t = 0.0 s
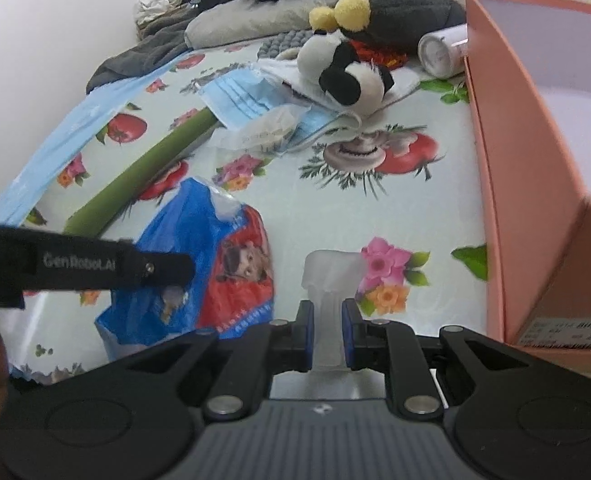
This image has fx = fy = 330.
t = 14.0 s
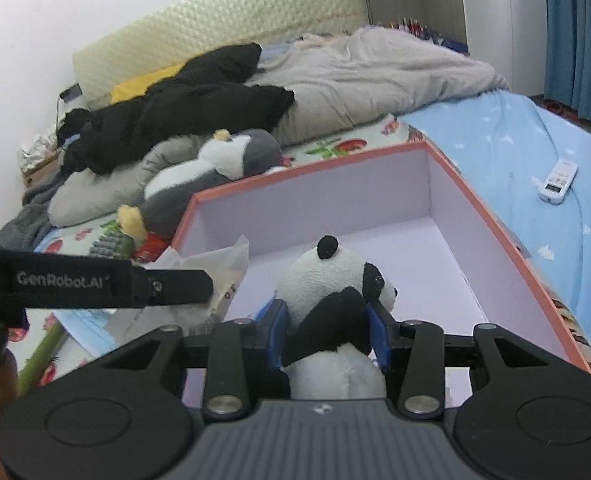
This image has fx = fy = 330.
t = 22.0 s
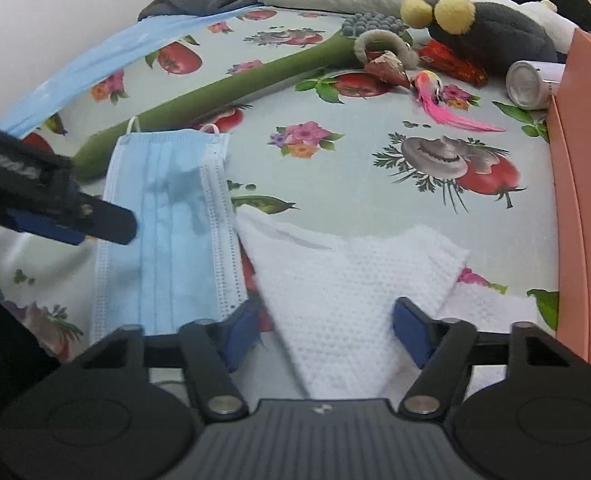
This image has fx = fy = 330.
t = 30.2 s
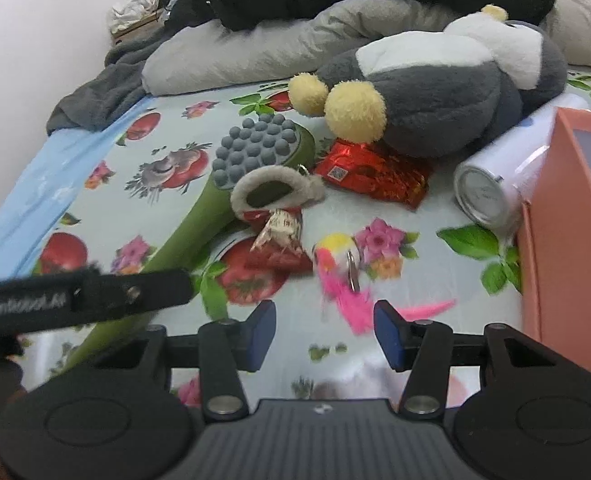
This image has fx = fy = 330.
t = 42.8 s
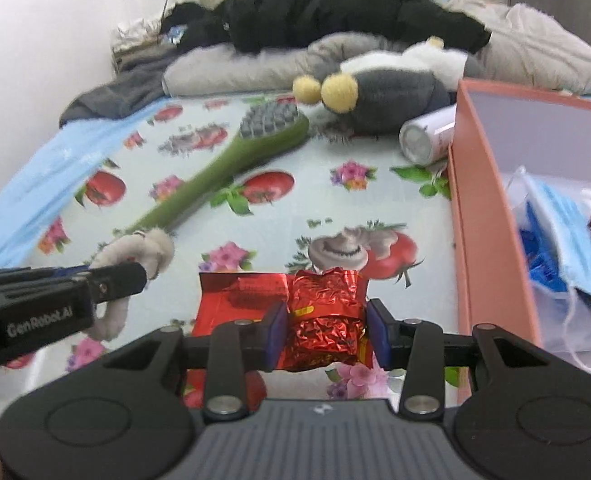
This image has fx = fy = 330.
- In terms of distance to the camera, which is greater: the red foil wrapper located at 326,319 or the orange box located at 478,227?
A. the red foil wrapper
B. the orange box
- B
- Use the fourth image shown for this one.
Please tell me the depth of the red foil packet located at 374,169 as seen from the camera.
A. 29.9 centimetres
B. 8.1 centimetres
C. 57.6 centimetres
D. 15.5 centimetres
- A
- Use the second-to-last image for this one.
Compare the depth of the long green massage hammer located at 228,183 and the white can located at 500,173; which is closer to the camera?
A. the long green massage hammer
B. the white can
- B
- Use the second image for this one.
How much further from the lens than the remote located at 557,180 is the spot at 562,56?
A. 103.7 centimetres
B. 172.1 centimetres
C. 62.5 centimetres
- A
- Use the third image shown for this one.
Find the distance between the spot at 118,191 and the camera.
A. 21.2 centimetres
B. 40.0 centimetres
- A
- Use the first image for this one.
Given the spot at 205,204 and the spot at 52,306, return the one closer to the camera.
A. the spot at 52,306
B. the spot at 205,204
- B
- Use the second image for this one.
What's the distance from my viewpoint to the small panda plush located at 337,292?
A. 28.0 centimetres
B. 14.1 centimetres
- B
